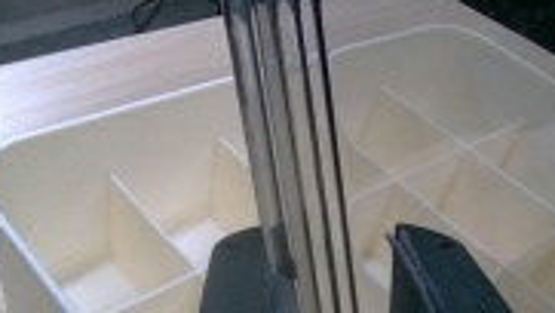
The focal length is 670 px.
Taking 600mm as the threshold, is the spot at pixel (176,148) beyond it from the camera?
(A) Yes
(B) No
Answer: (B)
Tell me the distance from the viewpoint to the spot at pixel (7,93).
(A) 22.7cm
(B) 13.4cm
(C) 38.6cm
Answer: (C)
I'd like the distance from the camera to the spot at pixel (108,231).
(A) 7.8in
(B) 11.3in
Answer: (B)
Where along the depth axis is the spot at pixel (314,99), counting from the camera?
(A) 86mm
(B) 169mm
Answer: (A)
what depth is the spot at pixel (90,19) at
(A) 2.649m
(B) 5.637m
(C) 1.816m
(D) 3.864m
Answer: (C)
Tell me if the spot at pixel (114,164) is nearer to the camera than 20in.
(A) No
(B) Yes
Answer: (B)
